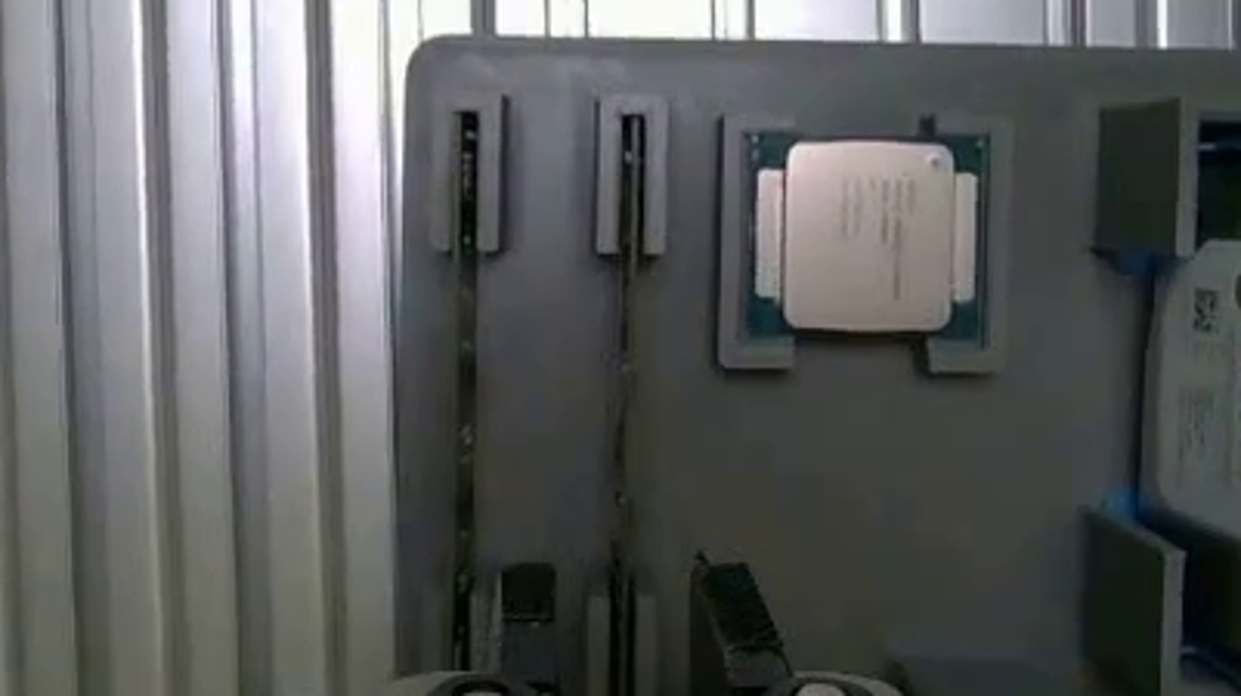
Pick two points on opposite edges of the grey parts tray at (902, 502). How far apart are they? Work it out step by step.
Real span ≈ 17.1 cm
Edge pixels: (401, 449), (1131, 463)
Span in the image = √((1131 - 401)² + (463 - 449)²) = 730 px
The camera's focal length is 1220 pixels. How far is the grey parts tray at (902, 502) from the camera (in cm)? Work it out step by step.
Depth = focal length × real span / span in the image = 1220 × 17.1 / 730 = 28.6 cm
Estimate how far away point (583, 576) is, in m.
0.284
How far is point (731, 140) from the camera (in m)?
0.272
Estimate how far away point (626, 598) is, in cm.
27.0
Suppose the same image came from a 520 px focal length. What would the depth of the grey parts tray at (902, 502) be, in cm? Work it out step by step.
Depth = focal length × real span / span in the image = 520 × 17.1 / 730 = 12.2 cm
